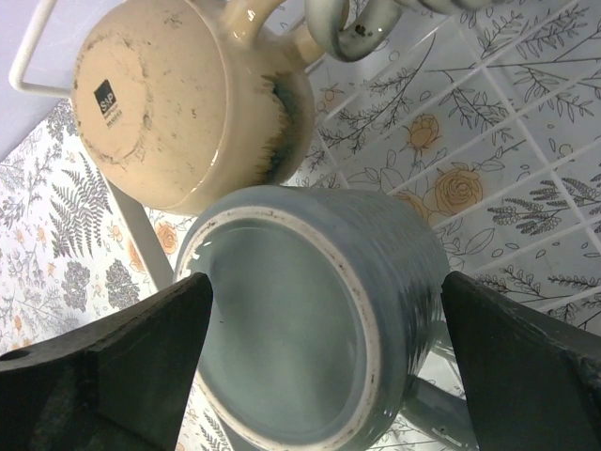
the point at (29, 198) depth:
0.51 metres
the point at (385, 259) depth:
0.12 metres
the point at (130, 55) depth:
0.16 metres
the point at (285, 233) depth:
0.13 metres
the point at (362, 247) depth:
0.12 metres
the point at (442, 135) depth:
0.22 metres
